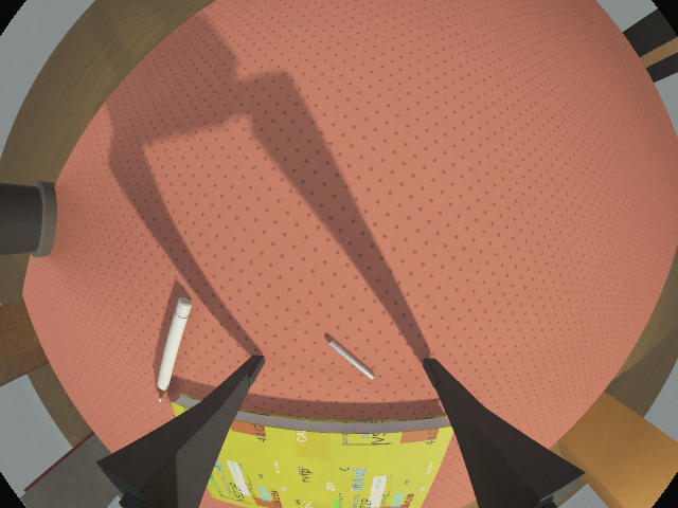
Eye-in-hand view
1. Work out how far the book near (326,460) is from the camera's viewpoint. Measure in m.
0.137 m
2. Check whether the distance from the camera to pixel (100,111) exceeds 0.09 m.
yes
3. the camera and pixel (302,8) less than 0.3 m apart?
yes
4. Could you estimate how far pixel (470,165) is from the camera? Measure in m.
0.134 m
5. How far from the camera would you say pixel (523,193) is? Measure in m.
0.134 m
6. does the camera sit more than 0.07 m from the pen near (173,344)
yes
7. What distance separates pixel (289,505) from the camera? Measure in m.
0.144 m
